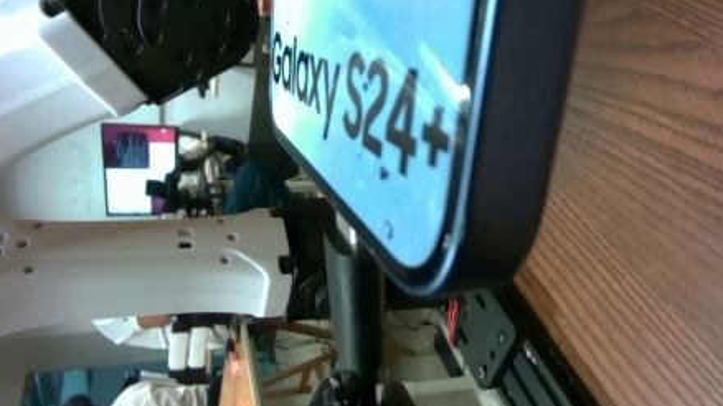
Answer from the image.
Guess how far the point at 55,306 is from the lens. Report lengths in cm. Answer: 34.2 centimetres.
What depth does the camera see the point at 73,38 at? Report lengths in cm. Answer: 21.9 centimetres.
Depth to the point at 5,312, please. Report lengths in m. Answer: 0.331 metres.
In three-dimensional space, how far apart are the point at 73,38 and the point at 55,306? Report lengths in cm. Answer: 19.6 centimetres.
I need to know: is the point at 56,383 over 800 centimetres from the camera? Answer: No.
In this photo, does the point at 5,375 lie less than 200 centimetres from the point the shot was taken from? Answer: No.
